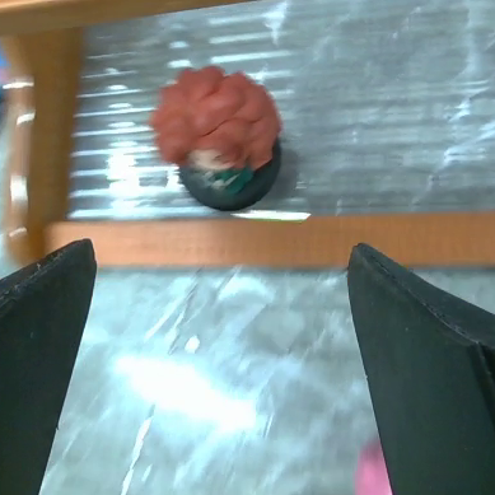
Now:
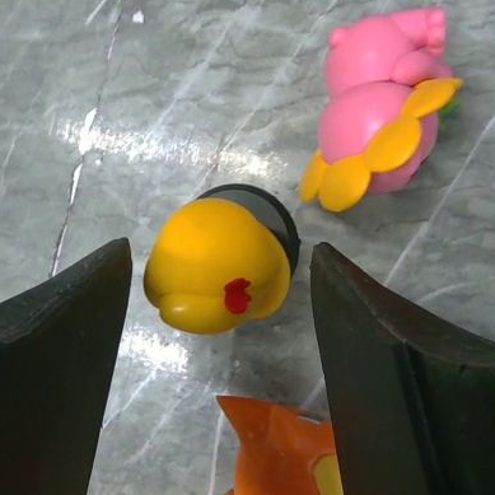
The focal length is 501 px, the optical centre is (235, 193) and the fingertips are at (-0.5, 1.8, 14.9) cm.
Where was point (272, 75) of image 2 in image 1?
[309, 428]
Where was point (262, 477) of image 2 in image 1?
out of view
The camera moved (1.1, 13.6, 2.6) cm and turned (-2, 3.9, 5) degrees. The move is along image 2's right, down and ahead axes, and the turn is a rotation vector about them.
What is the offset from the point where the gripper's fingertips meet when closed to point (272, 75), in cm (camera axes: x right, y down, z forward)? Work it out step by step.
Same point in image 1: (309, 428)
Lens distortion: small
With the camera's turn undone = (309, 428) rotated by (2, -3.9, -5) degrees = (293, 399)
Shift in y = 399 − 75 = 324 px
Pixels from centre = 399 − 193 = 206 px
Depth = (focal length × move down − pixels from centre × move ahead) / shift = (501 × 13.6 − 206 × 2.6) / 324 = (6813.6 − 535.6) / 324 = 6278 / 324 = 19.4 cm
Right of the camera = (x − centre x) × depth / focal length = (272 − 235) × 19.4 / 501 = 1.4 cm
Down from the camera = (y − centre y) × depth / focal length = (75 − 193) × 19.4 / 501 = -4.6 cm
From the fingertips = (right, down, depth) − fingertips = (1.4, -4.6, 19.4) − (-0.5, 1.8, 14.9) = (1.9, -6.4, 4.5) cm
Between the fingers? no
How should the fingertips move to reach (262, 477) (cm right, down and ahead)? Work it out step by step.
Same point in image 1: out of view, so can't triangulate
Depth by eye ≈ 14.8 cm
Right of the camera = (x − centre x) × depth / focal length = (262 − 235) × 14.8 / 501 = 0.8 cm
Down from the camera = (y − centre y) × depth / focal length = (477 − 193) × 14.8 / 501 = 8.4 cm
From the fingertips = (right, down, depth) − fingertips = (0.8, 8.4, 14.8) − (-0.5, 1.8, 14.9) = (1.3, 6.6, -0.1) cm
Between the fingers? no
